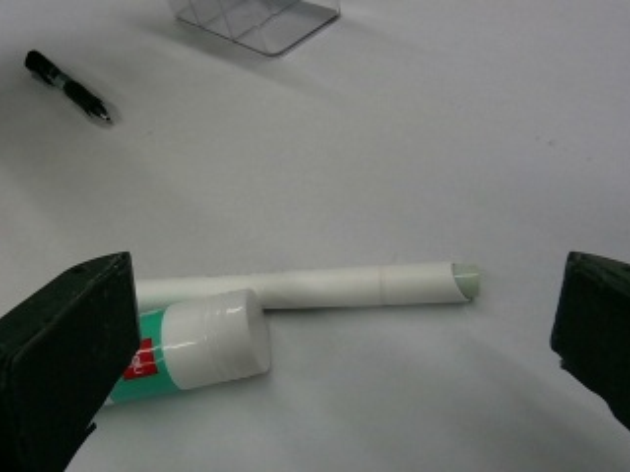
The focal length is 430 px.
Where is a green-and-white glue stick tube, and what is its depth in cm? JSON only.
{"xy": [205, 343], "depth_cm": 11.9}
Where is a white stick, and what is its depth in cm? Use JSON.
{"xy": [441, 282], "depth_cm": 13.5}
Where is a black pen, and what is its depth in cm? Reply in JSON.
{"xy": [36, 63], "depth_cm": 29.9}
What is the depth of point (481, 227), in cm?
15.0
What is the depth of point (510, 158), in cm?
16.6
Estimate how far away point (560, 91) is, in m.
0.184
